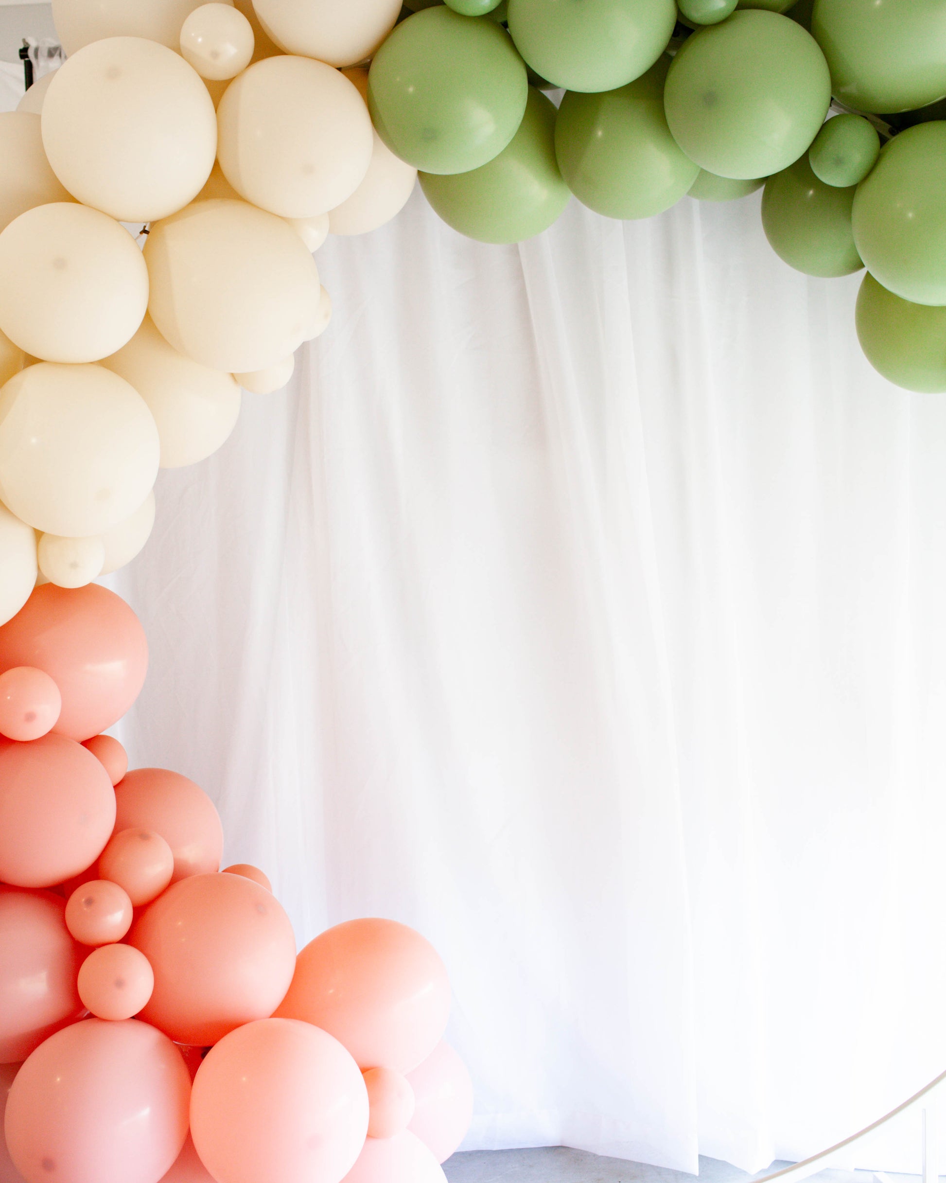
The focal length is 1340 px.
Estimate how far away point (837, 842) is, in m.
2.705
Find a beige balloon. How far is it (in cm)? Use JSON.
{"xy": [130, 129], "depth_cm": 182.3}
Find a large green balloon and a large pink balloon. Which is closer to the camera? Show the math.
Large green balloon: pixel (747, 95), depth ~ 188.4 cm
Large pink balloon: pixel (373, 993), depth ~ 220.3 cm
Depths: 188.4 < 220.3
Closer to the camera: large green balloon
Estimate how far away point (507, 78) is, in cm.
195.6
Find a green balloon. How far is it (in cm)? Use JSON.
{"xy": [447, 91], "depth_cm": 191.7}
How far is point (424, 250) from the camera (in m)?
2.689
